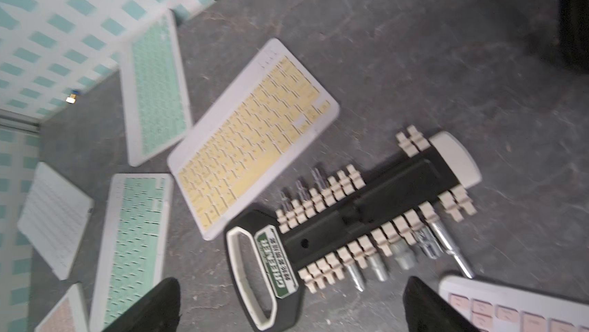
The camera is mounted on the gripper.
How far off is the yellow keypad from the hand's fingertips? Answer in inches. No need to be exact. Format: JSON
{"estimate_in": 10}

